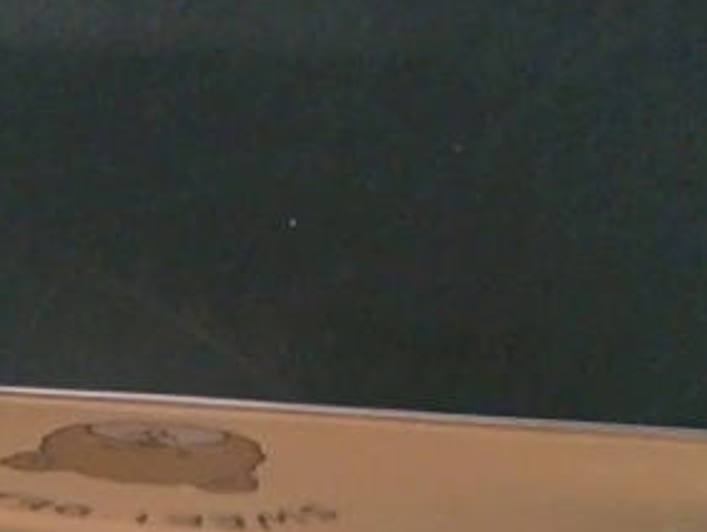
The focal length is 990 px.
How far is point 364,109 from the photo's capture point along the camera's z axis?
0.121 m

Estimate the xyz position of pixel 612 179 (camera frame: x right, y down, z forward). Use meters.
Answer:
(0.030, -0.010, 0.122)

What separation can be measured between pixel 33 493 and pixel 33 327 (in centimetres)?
4.7

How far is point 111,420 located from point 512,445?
0.045 metres

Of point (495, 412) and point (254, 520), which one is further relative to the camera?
point (495, 412)

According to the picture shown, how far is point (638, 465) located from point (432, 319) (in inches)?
1.16

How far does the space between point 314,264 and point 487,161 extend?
0.077 feet

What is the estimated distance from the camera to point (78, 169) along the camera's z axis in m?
0.120

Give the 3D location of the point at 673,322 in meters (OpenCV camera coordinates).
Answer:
(0.037, 0.007, 0.123)

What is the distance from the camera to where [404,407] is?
12.3cm

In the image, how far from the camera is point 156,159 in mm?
121

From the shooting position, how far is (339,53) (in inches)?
4.77

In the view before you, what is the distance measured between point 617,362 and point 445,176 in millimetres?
30

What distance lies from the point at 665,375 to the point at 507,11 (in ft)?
0.153

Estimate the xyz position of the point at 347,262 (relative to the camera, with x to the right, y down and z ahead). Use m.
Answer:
(-0.001, 0.000, 0.122)

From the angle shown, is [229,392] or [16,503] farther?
[229,392]

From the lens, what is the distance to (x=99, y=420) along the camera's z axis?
0.350ft

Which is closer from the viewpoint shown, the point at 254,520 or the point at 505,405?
the point at 254,520

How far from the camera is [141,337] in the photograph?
0.121m

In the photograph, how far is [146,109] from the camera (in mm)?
121

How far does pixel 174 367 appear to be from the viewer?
121 millimetres
